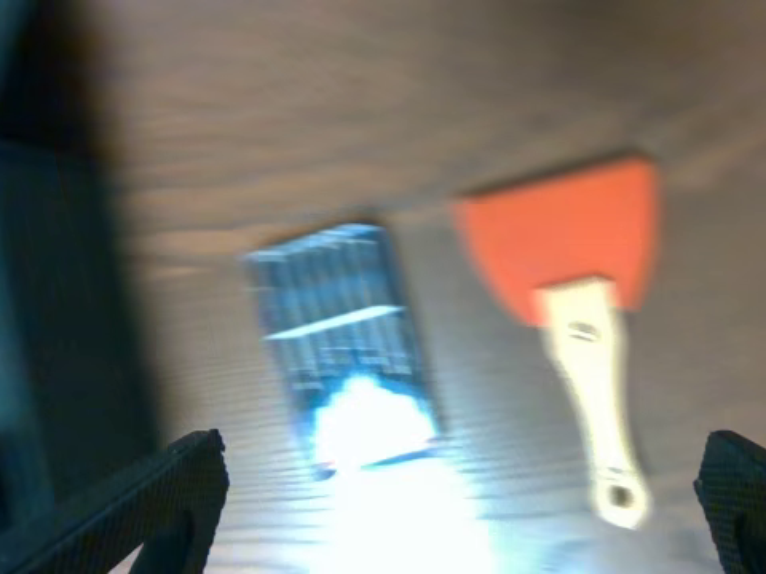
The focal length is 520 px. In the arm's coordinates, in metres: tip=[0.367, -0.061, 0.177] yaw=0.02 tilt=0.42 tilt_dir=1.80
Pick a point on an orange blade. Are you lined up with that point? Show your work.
Orange blade: pixel (564, 228)
Going straight down, the gripper lands at: (491, 341)
Offset right in the picture: about 0.038 m
Offset up in the picture: about 0.060 m
Picture right, in the arm's axes = (cos(yaw), sin(yaw)) = (cos(0.02), sin(0.02)) = (1.000, 0.020)
Picture up, in the arm's axes = (-sin(yaw), cos(yaw)) = (-0.020, 1.000)
Move = offset right * picture right + offset up * picture up = 0.038 * (1.000, 0.020) + 0.060 * (-0.020, 1.000) = (0.037, 0.061) m
Goal = tip + move = (0.367, -0.061) + (0.037, 0.061) = (0.404, 0.000) m
Distance to move = sqrt(0.037^2 + 0.061^2) = 0.071 m
Lined up (within 0.02 m)? 0.071 >= 0.02, so no
